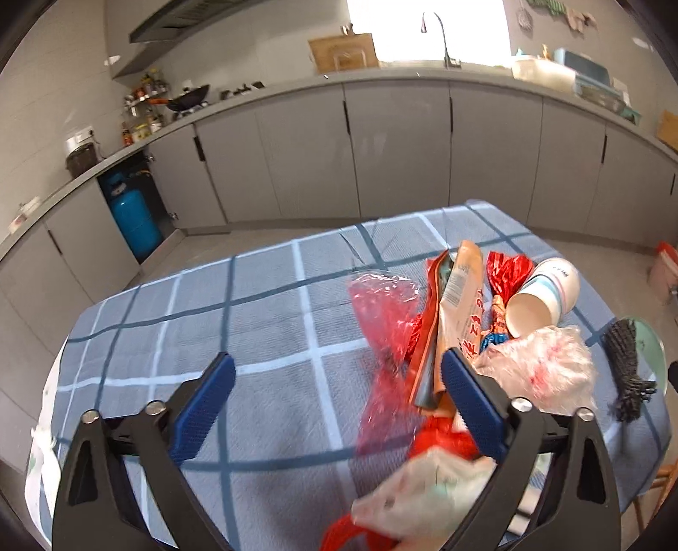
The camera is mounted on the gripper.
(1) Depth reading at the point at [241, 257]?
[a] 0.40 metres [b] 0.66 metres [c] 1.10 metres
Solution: a
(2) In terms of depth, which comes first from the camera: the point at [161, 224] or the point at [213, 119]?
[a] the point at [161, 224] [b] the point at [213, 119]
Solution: b
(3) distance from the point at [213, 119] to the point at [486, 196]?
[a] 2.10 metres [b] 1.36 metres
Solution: b
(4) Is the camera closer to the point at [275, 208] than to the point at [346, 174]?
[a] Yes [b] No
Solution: b
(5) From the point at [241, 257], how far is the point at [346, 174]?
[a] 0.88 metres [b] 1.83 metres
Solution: a
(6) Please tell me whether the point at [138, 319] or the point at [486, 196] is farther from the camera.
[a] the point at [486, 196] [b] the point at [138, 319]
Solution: a
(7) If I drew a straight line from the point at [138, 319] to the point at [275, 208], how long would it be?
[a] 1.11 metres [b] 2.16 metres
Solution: a
